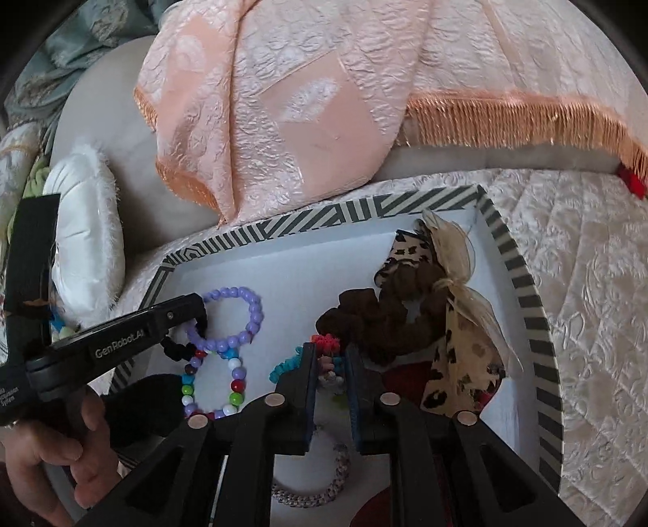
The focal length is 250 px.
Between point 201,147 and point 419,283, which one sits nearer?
point 419,283

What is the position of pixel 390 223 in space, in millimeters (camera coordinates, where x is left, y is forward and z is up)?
(-50, 184, 49)

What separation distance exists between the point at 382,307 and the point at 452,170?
18.9 cm

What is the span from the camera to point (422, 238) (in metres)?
0.148

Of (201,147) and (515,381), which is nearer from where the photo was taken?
(515,381)

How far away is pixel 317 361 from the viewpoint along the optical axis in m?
0.110

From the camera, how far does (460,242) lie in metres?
0.128

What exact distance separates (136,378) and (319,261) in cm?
22.7

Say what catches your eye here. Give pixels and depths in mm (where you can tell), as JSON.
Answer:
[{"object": "colourful spiky band", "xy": [326, 343]}, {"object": "white fuzzy cushion", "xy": [89, 243]}, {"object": "brown scrunchie", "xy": [377, 324], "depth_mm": 129}, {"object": "leopard bow", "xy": [458, 357], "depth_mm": 84}, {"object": "braided silver band", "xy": [327, 494]}, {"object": "quilted pale pink cover", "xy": [587, 324]}]

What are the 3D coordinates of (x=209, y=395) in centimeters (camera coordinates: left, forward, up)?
(8.9, 16.3, -8.3)

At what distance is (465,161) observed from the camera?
8.10 inches

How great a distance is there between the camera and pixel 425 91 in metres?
0.153

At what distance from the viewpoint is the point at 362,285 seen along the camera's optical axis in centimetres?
17.3

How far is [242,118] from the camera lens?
219 mm

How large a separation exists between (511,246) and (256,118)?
26.2 cm

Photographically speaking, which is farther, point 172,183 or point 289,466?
point 172,183

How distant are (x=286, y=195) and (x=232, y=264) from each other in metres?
0.098

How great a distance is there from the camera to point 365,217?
0.185 meters
